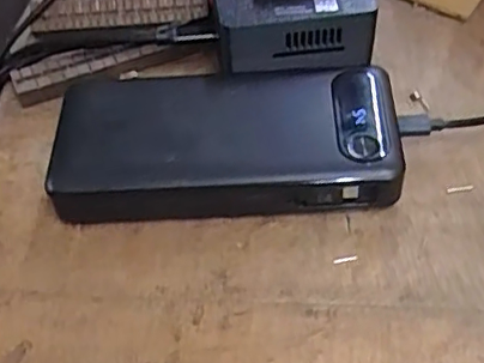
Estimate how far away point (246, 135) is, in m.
0.30
